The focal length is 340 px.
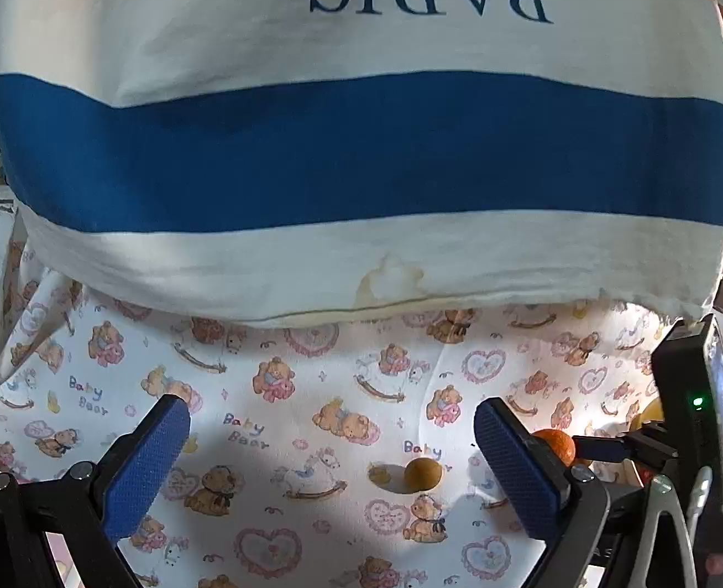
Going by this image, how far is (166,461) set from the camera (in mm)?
80

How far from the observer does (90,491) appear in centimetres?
4.9

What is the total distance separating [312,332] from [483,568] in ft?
0.634

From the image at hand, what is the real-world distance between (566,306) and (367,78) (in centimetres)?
20.4

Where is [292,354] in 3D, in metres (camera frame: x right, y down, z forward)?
(-0.047, 0.041, 0.225)

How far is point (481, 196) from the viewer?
0.136 m

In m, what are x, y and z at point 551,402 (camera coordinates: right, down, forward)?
(0.176, 0.097, 0.265)

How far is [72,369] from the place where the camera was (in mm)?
184

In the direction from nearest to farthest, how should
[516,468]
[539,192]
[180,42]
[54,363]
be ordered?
[516,468], [180,42], [539,192], [54,363]

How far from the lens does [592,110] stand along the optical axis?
11.8cm

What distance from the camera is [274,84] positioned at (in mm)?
117

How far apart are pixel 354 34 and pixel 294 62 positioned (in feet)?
0.094

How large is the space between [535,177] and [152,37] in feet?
0.602

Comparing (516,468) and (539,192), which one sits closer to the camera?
(516,468)

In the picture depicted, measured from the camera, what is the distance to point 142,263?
110mm

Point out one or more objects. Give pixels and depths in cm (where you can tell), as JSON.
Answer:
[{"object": "mandarin", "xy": [555, 442]}, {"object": "tan fruit", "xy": [423, 474], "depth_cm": 19.2}]

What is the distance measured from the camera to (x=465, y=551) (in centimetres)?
15.6

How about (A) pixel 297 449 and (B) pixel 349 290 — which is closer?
(B) pixel 349 290
